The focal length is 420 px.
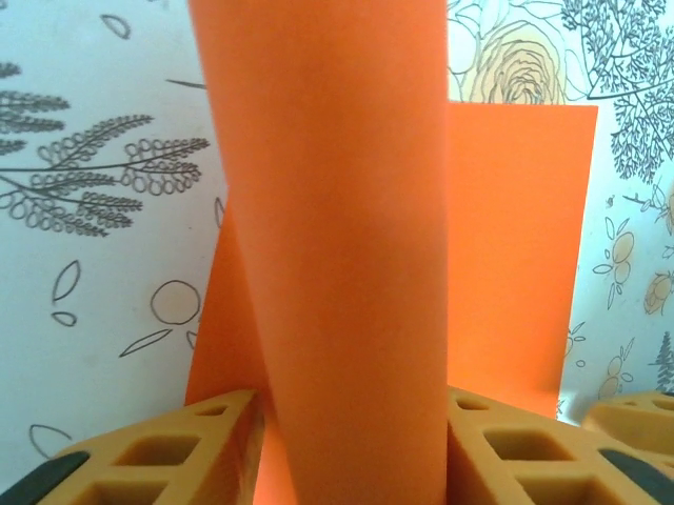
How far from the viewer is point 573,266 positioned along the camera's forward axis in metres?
0.13

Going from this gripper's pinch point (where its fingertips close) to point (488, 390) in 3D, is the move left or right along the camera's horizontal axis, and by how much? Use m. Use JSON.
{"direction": "right", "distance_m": 0.047}

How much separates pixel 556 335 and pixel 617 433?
4.8 centimetres

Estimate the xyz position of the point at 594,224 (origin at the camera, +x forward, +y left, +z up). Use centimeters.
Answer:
(13.8, -8.8, 0.9)

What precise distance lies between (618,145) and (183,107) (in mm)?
135

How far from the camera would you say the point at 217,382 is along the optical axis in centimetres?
8.8

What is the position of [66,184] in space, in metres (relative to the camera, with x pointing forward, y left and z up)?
(0.069, 0.044, 0.011)

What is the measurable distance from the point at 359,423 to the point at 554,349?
0.360 ft

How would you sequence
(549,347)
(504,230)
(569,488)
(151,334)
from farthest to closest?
(549,347) > (504,230) > (151,334) > (569,488)

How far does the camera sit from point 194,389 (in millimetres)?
87

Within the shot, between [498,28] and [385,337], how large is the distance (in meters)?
0.09

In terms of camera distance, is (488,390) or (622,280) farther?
(622,280)

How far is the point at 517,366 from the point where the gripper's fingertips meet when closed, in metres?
0.07

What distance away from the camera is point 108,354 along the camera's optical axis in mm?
78

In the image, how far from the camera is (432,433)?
0.06 metres

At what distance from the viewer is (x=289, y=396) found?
2.39 inches

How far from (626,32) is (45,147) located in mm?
154

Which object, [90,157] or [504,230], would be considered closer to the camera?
[90,157]

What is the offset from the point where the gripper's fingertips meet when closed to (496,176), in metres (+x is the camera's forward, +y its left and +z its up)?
(0.016, -0.041, 0.055)

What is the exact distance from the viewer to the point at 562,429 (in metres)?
0.07

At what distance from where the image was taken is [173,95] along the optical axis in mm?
73

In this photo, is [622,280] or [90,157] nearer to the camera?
[90,157]

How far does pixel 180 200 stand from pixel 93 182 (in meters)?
0.01

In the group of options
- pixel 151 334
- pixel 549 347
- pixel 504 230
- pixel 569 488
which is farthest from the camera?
pixel 549 347

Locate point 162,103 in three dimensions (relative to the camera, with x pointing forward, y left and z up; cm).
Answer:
(7.2, 3.0, 2.6)

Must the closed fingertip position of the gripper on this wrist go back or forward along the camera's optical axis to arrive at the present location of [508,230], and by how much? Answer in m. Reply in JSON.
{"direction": "forward", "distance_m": 0.022}

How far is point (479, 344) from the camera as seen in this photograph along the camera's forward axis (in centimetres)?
12.2
